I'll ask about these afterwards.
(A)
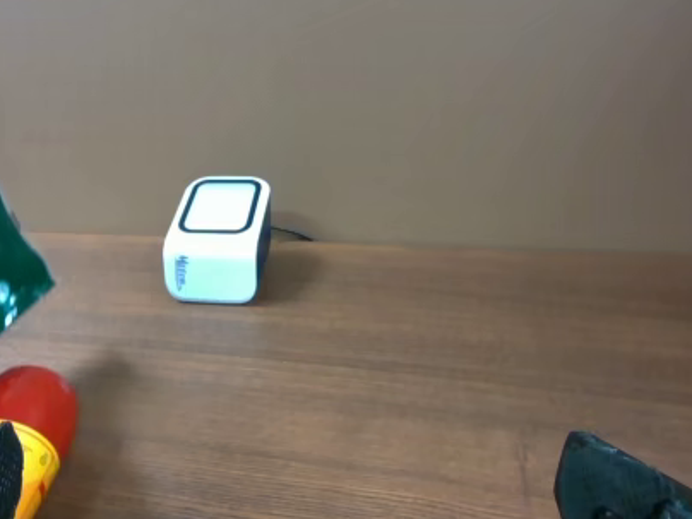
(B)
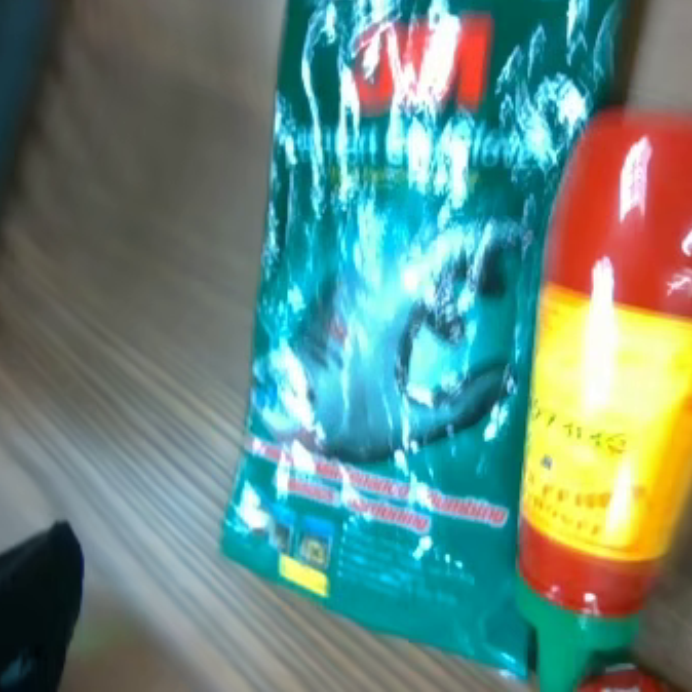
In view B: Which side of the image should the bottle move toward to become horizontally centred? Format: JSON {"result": "left"}
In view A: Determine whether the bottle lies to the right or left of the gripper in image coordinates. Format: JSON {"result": "left"}
